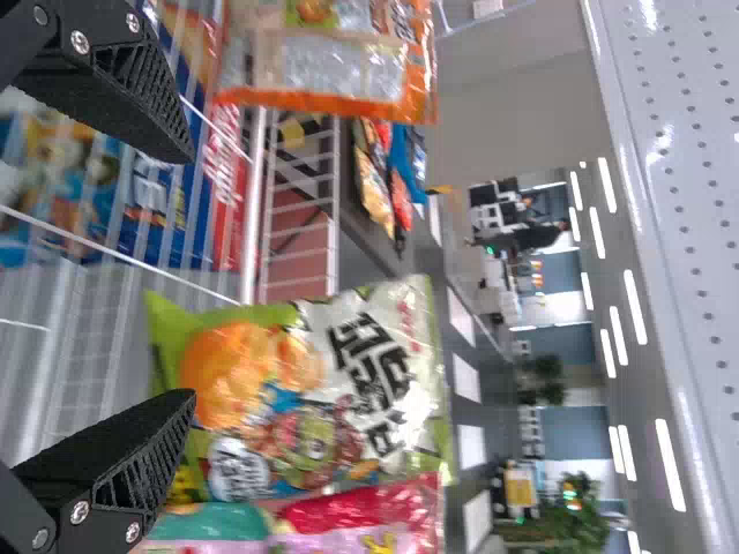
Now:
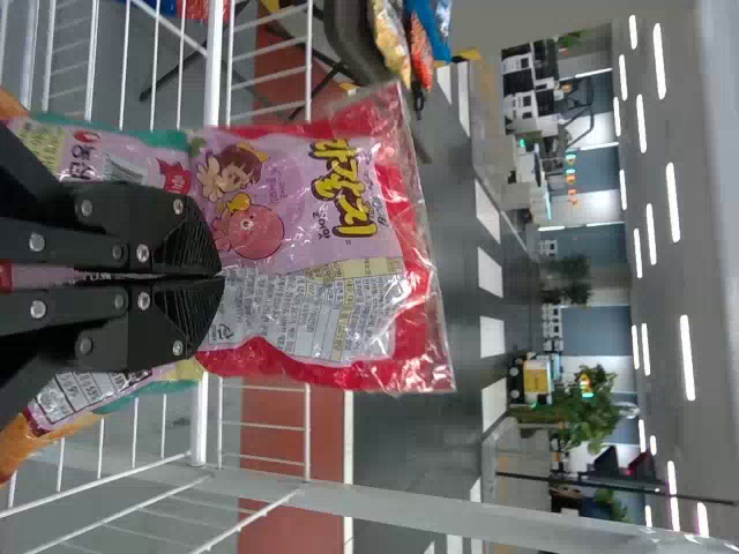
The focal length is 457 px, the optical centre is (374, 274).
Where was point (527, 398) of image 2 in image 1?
[511, 512]
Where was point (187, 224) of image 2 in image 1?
moved
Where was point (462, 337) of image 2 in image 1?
hidden
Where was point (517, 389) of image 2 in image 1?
[501, 502]
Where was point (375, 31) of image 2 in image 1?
[363, 195]
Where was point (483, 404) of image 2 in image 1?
[466, 521]
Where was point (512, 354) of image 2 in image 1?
[493, 463]
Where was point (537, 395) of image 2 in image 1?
[522, 508]
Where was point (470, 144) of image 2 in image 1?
[442, 255]
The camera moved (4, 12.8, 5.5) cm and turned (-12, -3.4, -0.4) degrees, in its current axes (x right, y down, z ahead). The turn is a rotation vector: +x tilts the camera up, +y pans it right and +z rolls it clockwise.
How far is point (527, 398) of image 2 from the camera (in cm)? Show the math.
In image 1: (511, 512)
Lens distortion: small
Without the rotation = (511, 512) rotated by (12, 3.4, 0.4) degrees = (527, 405)
Disparity in y = 405 − 398 = 7 px, too small to triangulate
Estimated depth ≈ 681.7 cm
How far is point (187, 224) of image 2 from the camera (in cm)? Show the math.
In image 1: it moved, so can't triangulate
Estimated depth ≈ 14.7 cm
